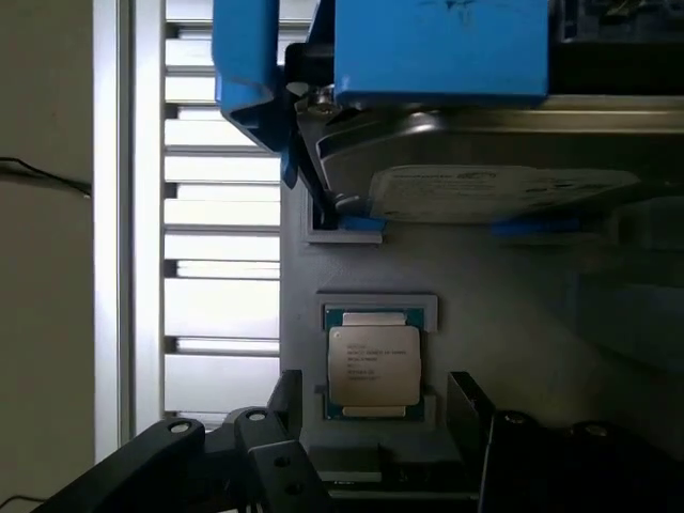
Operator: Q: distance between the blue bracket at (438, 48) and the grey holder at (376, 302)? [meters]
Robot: 0.151
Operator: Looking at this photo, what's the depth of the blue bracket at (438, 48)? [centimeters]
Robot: 4.9
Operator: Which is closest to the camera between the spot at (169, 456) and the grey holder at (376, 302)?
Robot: spot at (169, 456)
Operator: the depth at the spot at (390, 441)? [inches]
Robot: 8.1
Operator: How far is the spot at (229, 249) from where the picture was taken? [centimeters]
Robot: 21.2
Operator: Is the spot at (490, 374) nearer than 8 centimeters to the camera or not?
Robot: no
